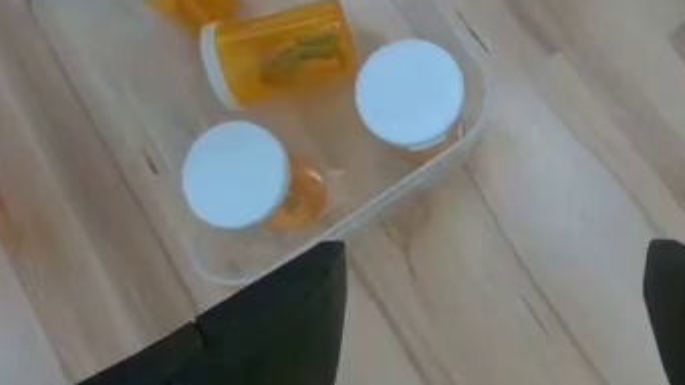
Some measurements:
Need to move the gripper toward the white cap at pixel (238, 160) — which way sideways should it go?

Left.

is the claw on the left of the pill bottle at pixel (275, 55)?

No.

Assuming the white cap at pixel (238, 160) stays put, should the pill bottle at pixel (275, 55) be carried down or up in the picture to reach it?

Down.

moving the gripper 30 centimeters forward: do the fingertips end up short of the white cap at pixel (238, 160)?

No.

